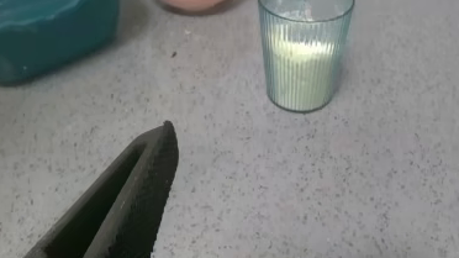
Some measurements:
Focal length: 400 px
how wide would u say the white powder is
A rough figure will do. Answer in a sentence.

The span of the white powder from edge to edge is 53 millimeters.

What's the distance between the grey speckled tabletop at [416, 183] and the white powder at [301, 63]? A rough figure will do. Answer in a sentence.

The grey speckled tabletop and the white powder sit about 147 millimeters from each other.

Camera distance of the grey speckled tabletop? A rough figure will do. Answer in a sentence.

The picture puts the grey speckled tabletop at a depth of 355 millimeters.

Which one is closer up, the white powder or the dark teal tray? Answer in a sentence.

Of the white powder and the dark teal tray, the one in front from the camera's view is the white powder.

